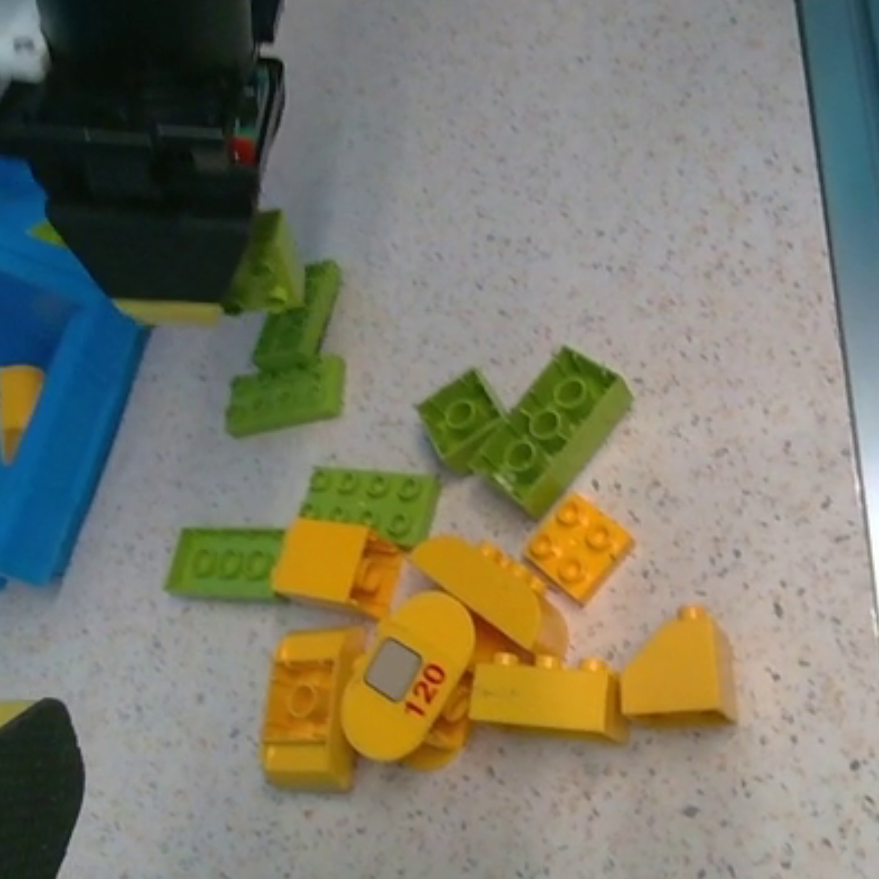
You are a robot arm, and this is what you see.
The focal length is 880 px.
Holding the long green brick @ (223, 566) still, which way must the gripper be shifted, right or left as the camera sees it, to end up at the long green brick @ (223, 566)?
=> Left
To stack the long green brick @ (223, 566) on top of the orange lego @ (581, 543), which way across the picture must the long green brick @ (223, 566) be moved, right or left?
=> Right
In standard image pixel coordinates, would the check x(the orange lego @ (581, 543)) > x(the lime-green lego @ (308, 393)) pass?
=> Yes
Would you disagree or agree that, from the camera's view, the lime-green lego @ (308, 393) is not on the gripper's left?
=> Disagree
